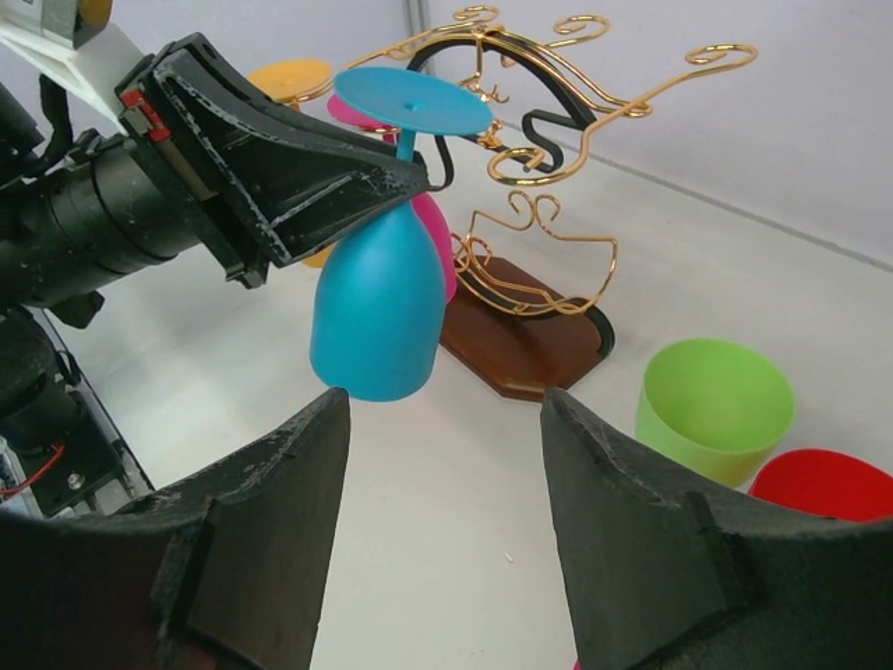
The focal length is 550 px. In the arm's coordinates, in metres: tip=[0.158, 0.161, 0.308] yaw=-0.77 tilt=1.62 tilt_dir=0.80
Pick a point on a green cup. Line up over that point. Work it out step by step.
Green cup: at (717, 405)
Spot straight below the gripper: (491, 652)
Offset right in the picture: about 0.160 m
Offset up in the picture: about 0.115 m
Picture right, in the arm's axes = (cos(yaw), sin(yaw)) = (cos(-0.77), sin(-0.77)) = (0.718, -0.696)
Picture up, in the arm's axes = (-sin(yaw), cos(yaw)) = (0.696, 0.718)
Move = offset right * picture right + offset up * picture up = 0.160 * (0.718, -0.696) + 0.115 * (0.696, 0.718) = (0.195, -0.029) m
Target = tip + move = (0.158, 0.161) + (0.195, -0.029) = (0.353, 0.132) m
Length of the move = sqrt(0.195^2 + (-0.029)^2) = 0.197 m
Lined up to begin with (within 0.02 m)? 0.197 >= 0.02, so no
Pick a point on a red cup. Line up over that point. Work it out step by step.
Red cup: at (823, 482)
Spot straight below the gripper: (491, 652)
Offset right in the picture: about 0.184 m
Offset up in the picture: about 0.043 m
Picture right, in the arm's axes = (cos(yaw), sin(yaw)) = (cos(-0.77), sin(-0.77)) = (0.718, -0.696)
Picture up, in the arm's axes = (-sin(yaw), cos(yaw)) = (0.696, 0.718)
Move = offset right * picture right + offset up * picture up = 0.184 * (0.718, -0.696) + 0.043 * (0.696, 0.718) = (0.162, -0.097) m
Target = tip + move = (0.158, 0.161) + (0.162, -0.097) = (0.320, 0.064) m
Length of the move = sqrt(0.162^2 + (-0.097)^2) = 0.189 m
Lined up to begin with (within 0.02 m)? 0.189 >= 0.02, so no
